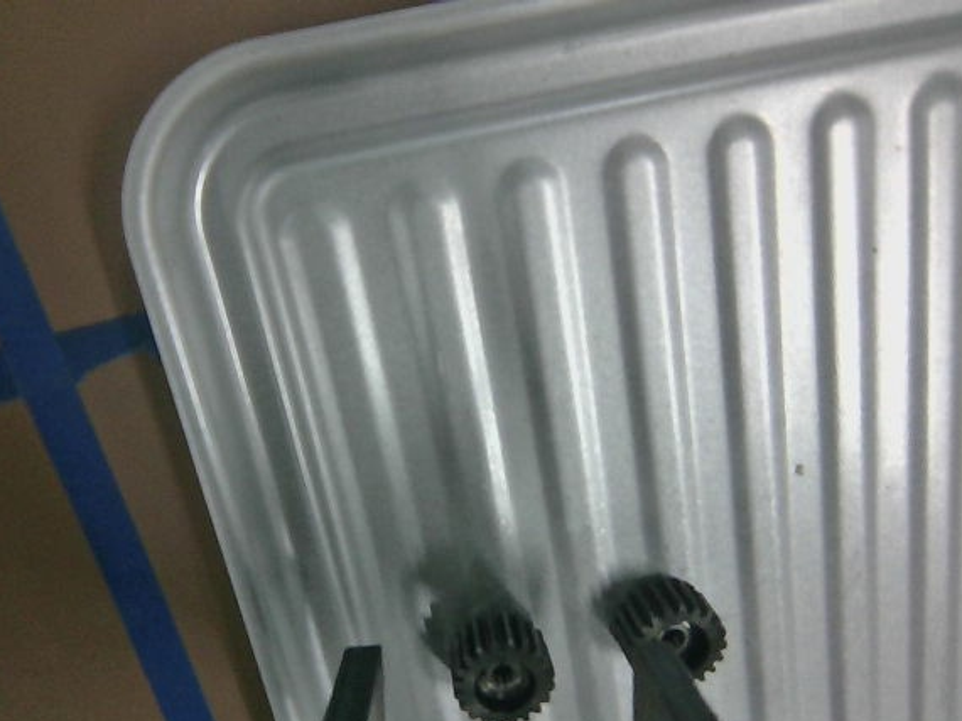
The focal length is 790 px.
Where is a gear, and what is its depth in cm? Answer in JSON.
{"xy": [660, 608], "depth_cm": 16.3}
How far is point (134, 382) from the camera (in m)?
0.15
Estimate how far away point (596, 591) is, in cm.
17.1
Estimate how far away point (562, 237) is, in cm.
14.7
